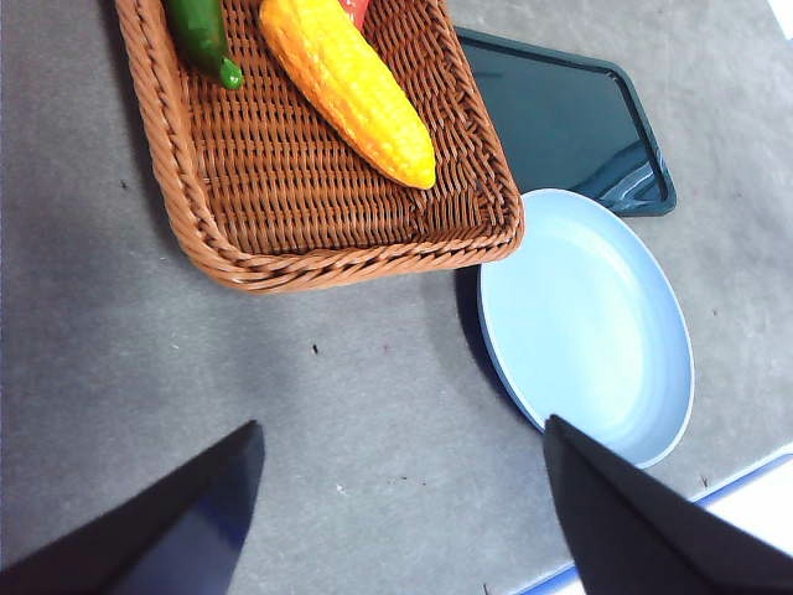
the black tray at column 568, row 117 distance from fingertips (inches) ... 18
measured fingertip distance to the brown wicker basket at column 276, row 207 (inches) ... 8
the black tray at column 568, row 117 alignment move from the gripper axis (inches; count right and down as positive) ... 6, -2
